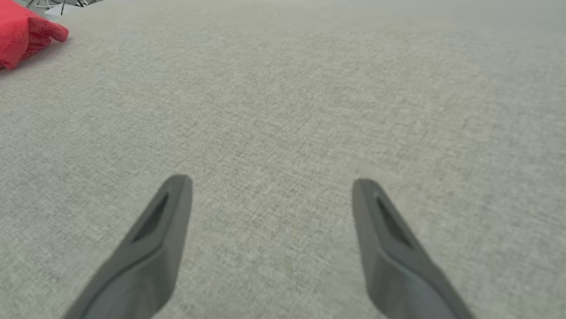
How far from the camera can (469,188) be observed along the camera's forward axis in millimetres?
154

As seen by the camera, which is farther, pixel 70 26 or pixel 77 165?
pixel 70 26

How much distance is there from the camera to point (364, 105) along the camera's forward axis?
20.7 centimetres

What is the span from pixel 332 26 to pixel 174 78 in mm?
130

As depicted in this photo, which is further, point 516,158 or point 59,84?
point 59,84

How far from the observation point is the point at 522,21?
52.3 centimetres

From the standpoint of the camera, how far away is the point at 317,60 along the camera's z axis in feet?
0.845

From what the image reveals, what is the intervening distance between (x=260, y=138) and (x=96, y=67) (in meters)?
0.173

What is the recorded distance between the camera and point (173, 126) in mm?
218

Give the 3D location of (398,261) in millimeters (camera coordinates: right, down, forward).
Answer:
(23, 20, 80)

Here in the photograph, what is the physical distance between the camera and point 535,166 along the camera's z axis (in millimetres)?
159

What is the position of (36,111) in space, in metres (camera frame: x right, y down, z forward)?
(-0.157, -0.031, 0.257)

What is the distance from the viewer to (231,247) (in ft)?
0.487

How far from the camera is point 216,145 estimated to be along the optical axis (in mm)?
199

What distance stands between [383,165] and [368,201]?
0.078 m

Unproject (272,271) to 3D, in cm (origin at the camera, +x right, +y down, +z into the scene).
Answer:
(-0.4, 3.8, 13.8)

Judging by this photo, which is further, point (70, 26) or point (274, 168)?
point (70, 26)

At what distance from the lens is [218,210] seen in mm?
164

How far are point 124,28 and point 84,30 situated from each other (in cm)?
4.4

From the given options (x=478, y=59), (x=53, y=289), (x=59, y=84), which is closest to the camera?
(x=53, y=289)

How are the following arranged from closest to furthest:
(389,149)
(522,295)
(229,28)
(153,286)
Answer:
(153,286) < (522,295) < (389,149) < (229,28)

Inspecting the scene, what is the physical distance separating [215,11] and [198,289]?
30.8 centimetres
